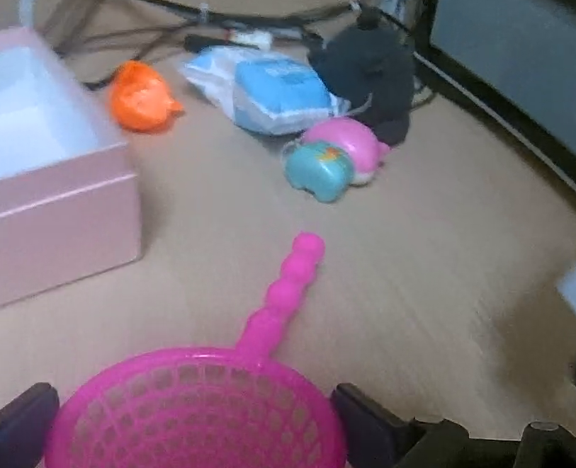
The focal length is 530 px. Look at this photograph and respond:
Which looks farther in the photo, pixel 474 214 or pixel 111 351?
pixel 474 214

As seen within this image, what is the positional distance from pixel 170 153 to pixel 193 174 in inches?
1.05

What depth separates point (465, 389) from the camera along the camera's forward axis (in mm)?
229

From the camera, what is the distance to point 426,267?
0.289 m

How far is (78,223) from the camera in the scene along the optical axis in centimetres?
22.0

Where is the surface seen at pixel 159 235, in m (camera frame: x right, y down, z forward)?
(-0.067, 0.001, 0.274)

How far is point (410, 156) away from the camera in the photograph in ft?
1.249

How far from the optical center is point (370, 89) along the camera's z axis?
36.7 centimetres

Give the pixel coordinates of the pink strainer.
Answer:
(197, 454)

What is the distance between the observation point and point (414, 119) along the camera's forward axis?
43.2 cm

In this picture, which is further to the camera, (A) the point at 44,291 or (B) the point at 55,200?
(A) the point at 44,291

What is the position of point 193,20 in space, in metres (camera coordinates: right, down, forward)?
(-0.078, -0.192, 0.443)

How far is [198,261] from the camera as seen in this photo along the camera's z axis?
26.4cm

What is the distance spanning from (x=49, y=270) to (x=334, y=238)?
5.99 inches

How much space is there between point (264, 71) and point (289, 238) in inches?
4.98

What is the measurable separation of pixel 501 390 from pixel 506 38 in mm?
298

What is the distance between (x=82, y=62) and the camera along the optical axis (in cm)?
42.9

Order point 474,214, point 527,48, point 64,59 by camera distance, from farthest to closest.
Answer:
1. point 64,59
2. point 527,48
3. point 474,214

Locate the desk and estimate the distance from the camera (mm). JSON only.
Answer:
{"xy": [438, 284], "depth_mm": 280}
